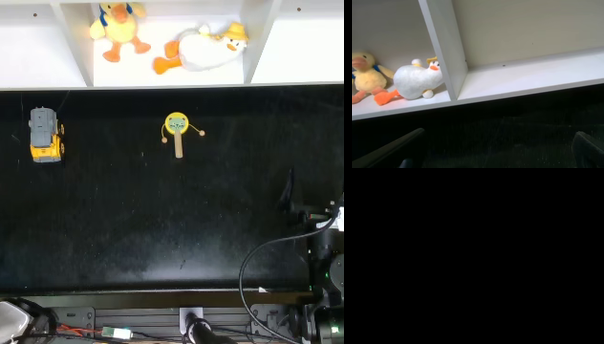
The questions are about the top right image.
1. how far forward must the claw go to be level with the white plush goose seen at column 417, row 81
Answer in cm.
Something like 22.2 centimeters.
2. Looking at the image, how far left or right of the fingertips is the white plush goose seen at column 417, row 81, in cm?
Roughly 18.6 centimeters to the left for the white plush goose seen at column 417, row 81.
